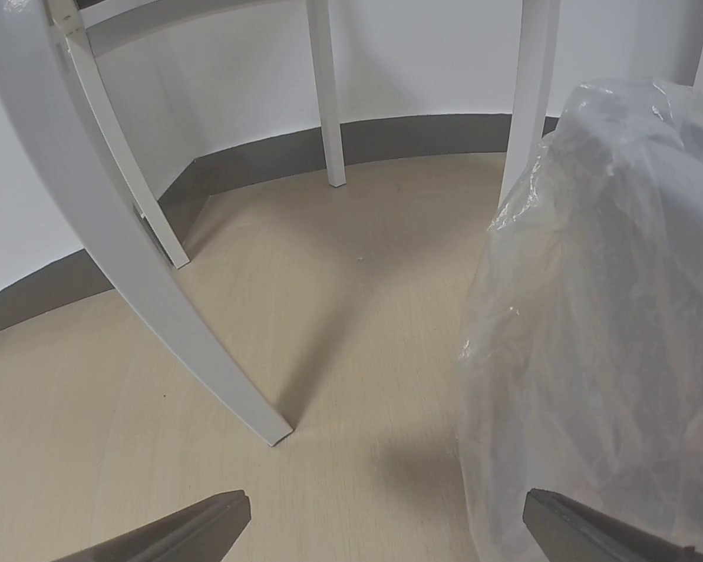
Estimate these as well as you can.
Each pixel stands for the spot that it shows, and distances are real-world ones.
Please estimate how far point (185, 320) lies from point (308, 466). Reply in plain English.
The straight-line distance between point (185, 320) and point (308, 466) is 16.5 cm.
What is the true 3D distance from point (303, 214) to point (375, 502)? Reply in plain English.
Measured in 3D, the distance from point (303, 214) to point (375, 502) is 46.5 cm.
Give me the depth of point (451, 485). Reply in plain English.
In camera coordinates, point (451, 485) has a depth of 19.6 cm.
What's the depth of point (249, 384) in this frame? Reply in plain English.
From the viewpoint of this photo, point (249, 384) is 19.6 cm away.
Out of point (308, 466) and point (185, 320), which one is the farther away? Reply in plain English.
Of point (308, 466) and point (185, 320), the one sitting further away is point (308, 466).
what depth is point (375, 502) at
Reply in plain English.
The estimated depth of point (375, 502) from the camera is 19.6 cm.
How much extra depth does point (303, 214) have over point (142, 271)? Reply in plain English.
The depth of point (303, 214) minus the depth of point (142, 271) comes out to 42.2 cm.
